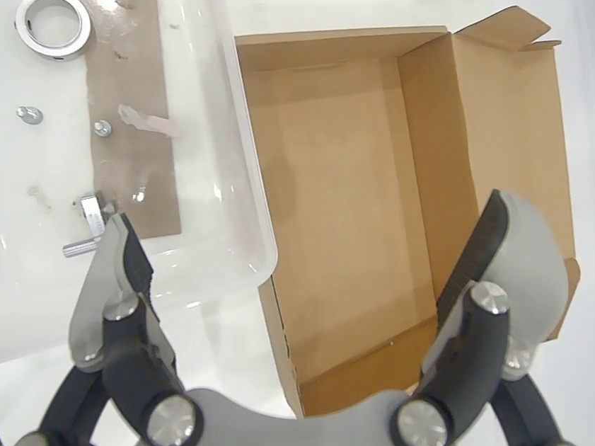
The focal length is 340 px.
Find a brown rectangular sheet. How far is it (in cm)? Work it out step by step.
Location: (129, 98)
Endpoints: (89, 107), (166, 99)
Apparent span = √((166 - 89)² + (107 - 99)²) = 77 px
Physical span ≈ 6.0 cm
Depth = focal length · physical span / apparent span = 340 · 6.0 / 77 = 26.5 cm
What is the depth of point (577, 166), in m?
1.72
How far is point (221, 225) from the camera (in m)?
0.30
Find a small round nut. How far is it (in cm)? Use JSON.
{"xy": [101, 126], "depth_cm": 25.7}
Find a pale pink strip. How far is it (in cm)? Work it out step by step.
Location: (147, 120)
Endpoints: (118, 113), (179, 132)
Apparent span = √((179 - 118)² + (132 - 113)²) = 64 px
Physical span ≈ 5.0 cm
Depth = focal length · physical span / apparent span = 340 · 5.0 / 64 = 26.6 cm
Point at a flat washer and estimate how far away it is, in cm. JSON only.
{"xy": [31, 115], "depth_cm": 23.5}
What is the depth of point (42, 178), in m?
0.25
